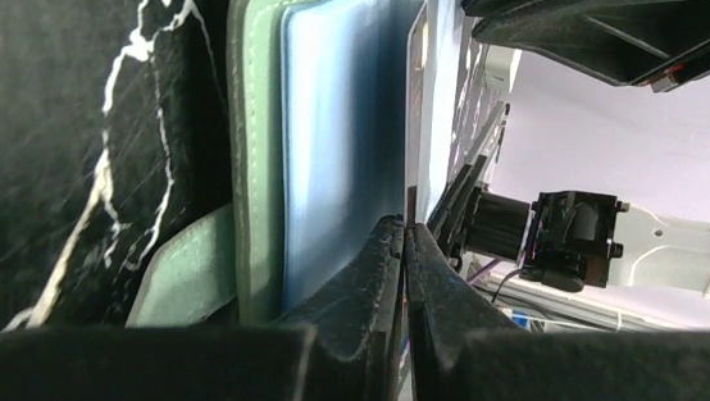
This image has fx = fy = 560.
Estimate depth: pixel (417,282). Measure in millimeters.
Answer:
Roughly 97 millimeters.
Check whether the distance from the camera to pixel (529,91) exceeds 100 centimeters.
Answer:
no
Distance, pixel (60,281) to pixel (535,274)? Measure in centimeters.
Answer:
Straight line: 47.8 centimeters.
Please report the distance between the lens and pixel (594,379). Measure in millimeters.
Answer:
The camera is 31 millimeters from pixel (594,379).
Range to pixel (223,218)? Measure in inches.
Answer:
4.2 inches.
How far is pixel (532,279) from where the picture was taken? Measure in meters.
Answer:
0.513 meters.
